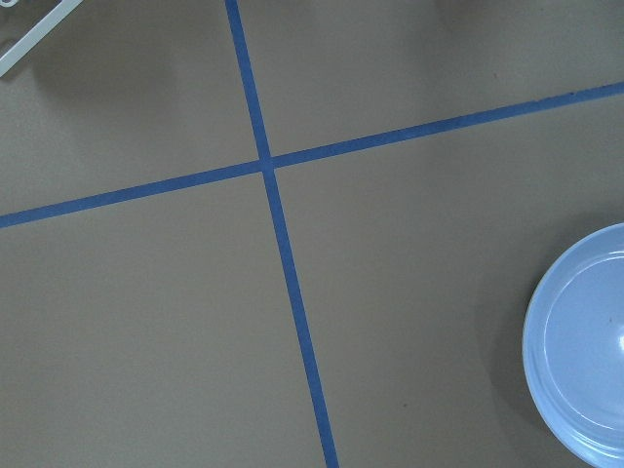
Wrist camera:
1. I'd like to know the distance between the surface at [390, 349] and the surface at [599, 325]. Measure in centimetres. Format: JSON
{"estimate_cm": 17.3}
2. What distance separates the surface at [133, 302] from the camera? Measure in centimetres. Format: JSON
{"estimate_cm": 36.8}
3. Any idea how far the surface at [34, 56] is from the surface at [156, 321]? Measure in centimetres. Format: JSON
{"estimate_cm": 24.3}
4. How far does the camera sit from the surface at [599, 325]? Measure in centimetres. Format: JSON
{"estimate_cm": 37.2}
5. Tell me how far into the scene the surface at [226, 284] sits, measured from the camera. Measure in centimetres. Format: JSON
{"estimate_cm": 37.0}
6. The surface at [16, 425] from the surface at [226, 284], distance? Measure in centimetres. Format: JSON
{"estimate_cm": 20.3}
